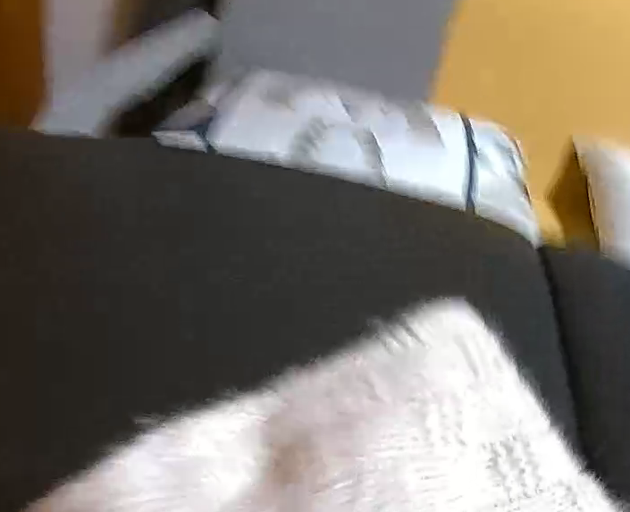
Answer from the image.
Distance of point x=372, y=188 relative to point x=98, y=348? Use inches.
Going straight from point x=98, y=348 to point x=372, y=188 covers 10 inches.
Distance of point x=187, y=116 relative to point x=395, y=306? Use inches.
Going straight from point x=395, y=306 to point x=187, y=116 covers 20 inches.
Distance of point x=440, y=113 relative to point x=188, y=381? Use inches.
Going straight from point x=188, y=381 to point x=440, y=113 covers 28 inches.
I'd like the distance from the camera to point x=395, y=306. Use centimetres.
In this image, the depth of point x=395, y=306 is roughly 33 centimetres.
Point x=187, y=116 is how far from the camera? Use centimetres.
From the lens, point x=187, y=116 is about 72 centimetres away.
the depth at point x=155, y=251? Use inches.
Point x=155, y=251 lies at roughly 13 inches from the camera.
